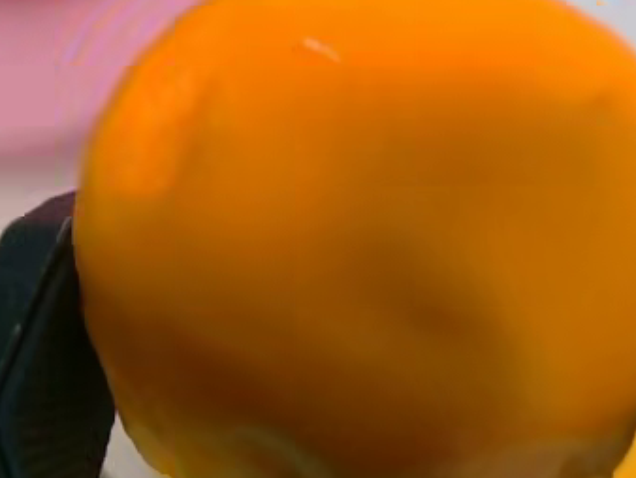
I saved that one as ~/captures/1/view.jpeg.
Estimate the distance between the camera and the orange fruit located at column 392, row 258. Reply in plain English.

It's roughly 0.06 m from the lens.

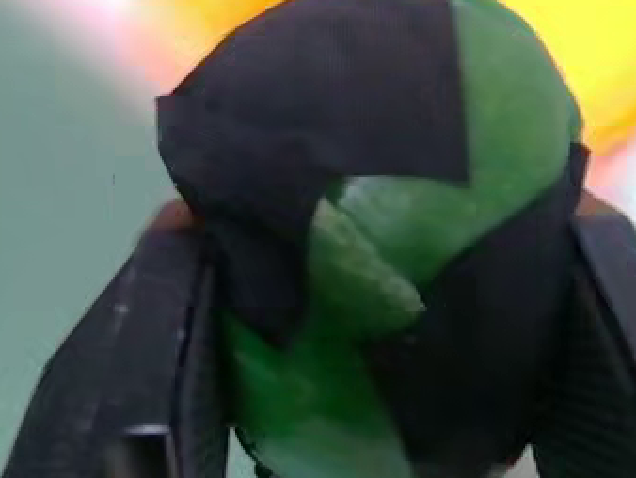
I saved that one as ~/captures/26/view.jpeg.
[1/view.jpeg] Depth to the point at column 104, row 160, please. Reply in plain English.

The point at column 104, row 160 sits about 0.07 m away.

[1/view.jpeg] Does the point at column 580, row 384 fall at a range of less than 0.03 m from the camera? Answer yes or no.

no

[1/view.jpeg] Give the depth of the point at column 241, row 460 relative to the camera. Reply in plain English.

Maybe 0.07 m.

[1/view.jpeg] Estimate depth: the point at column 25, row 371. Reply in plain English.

It's 0.06 m away.

